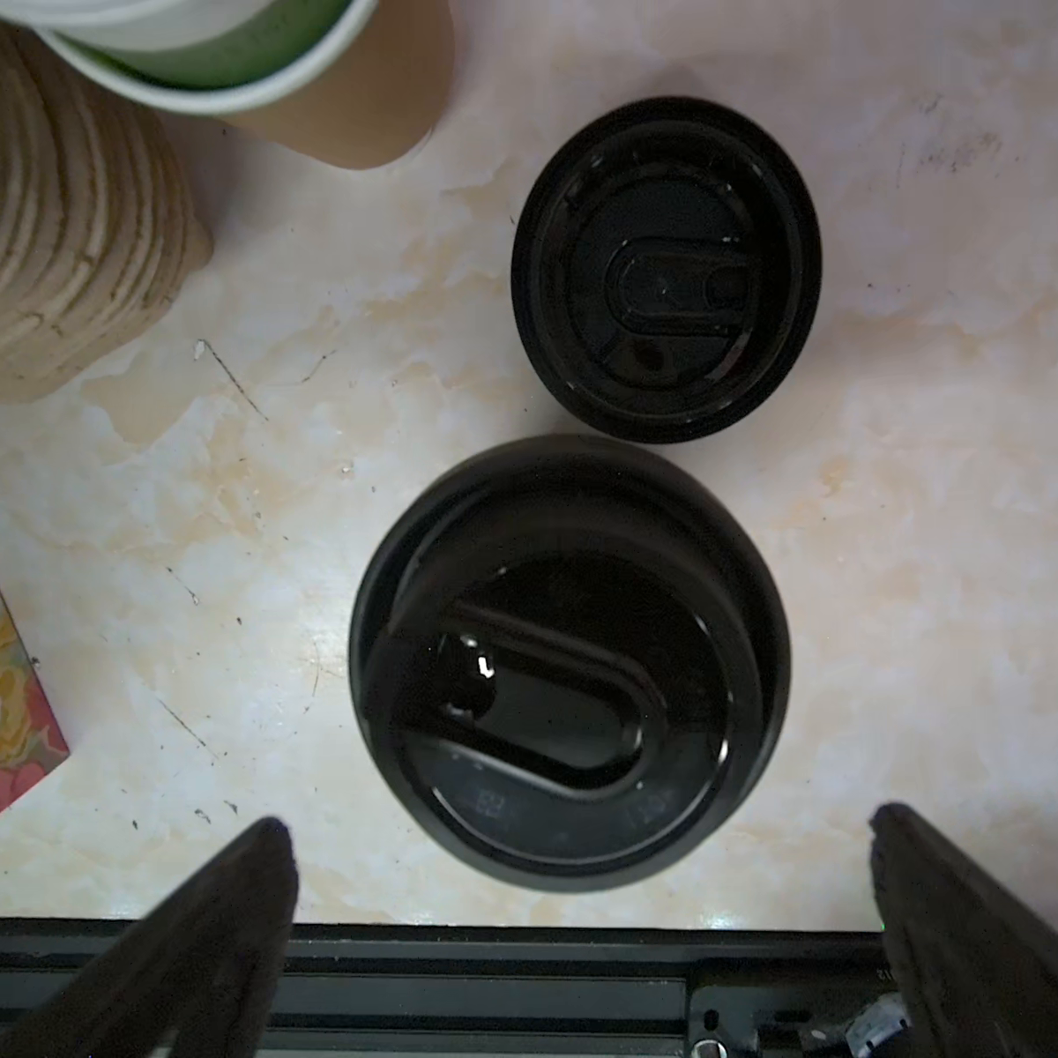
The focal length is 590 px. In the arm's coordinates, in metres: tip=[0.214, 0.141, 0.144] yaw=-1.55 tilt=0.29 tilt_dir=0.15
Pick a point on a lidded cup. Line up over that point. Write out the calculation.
Lidded cup: at (569, 660)
Where the gripper would land: (590, 791)
Offset right in the image ≈ -0.004 m
Offset up in the image ≈ 0.024 m
Image right, in the arm's axes = (cos(yaw), sin(yaw)) = (cos(-1.55), sin(-1.55)) = (0.021, -1.000)
Image up, in the arm's axes = (-sin(yaw), cos(yaw)) = (1.000, 0.021)
Move = offset right * image right + offset up * image up = -0.004 * (0.021, -1.000) + 0.024 * (1.000, 0.021) = (0.024, 0.005) m
New position = tip + move = (0.214, 0.141) + (0.024, 0.005) = (0.238, 0.146) m
Length of the move = sqrt(0.024^2 + 0.005^2) = 0.025 m
Already lined up (within 0.02 m)? 0.025 >= 0.02, so no
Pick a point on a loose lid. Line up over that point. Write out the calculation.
Loose lid: at (665, 270)
Where the gripper would land: (590, 791)
Offset right in the image ≈ 0.019 m
Offset up in the image ≈ 0.104 m
Image right, in the arm's axes = (cos(yaw), sin(yaw)) = (cos(-1.55), sin(-1.55)) = (0.021, -1.000)
Image up, in the arm's axes = (-sin(yaw), cos(yaw)) = (1.000, 0.021)
Move = offset right * image right + offset up * image up = 0.019 * (0.021, -1.000) + 0.104 * (1.000, 0.021) = (0.104, -0.017) m
New position = tip + move = (0.214, 0.141) + (0.104, -0.017) = (0.318, 0.124) m
Length of the move = sqrt(0.104^2 + (-0.017)^2) = 0.105 m
Already lined up (within 0.02 m)? 0.105 >= 0.02, so no
